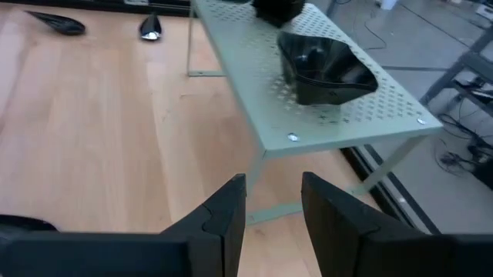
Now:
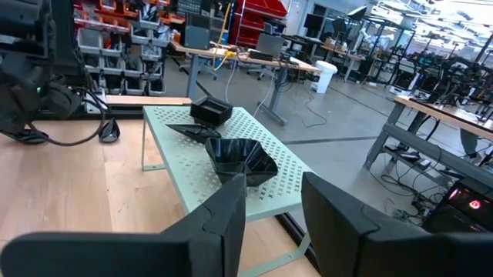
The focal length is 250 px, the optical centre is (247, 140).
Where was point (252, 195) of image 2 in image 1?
[334, 114]
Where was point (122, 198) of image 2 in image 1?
[167, 104]
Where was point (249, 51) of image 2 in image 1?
out of view
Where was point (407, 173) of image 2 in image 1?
[472, 114]
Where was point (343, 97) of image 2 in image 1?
[412, 16]
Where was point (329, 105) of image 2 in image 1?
[393, 26]
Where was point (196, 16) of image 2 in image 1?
out of view
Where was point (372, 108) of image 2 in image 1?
[447, 32]
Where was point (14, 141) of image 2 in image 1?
[51, 30]
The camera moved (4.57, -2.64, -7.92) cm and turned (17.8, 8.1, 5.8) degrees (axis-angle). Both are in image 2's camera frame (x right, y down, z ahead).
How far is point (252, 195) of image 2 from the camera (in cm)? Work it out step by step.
In image 1: (334, 114)
Lens distortion: small
With the camera's turn undone = (334, 114) rotated by (-17.8, -8.1, -5.8) degrees = (297, 185)
Disparity in x = 297 - 252 = 45 px
Pixels from centre = 297 - 247 = 50 px
Depth = (focal length * move right - pixels from centre * move ahead) / disparity = (250 * 4.57 - 50 * (-7.92)) / 45 = (1142.5 - (-396)) / 45 = 1538.5 / 45 = 34.2 cm
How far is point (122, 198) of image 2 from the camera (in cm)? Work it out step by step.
In image 1: (167, 104)
Lens distortion: small
With the camera's turn undone = (167, 104) rotated by (-17.8, -8.1, -5.8) degrees = (125, 193)
Disparity in y = 193 - 198 = -5 px, too small to triangulate
Estimated depth: about 47.5 cm
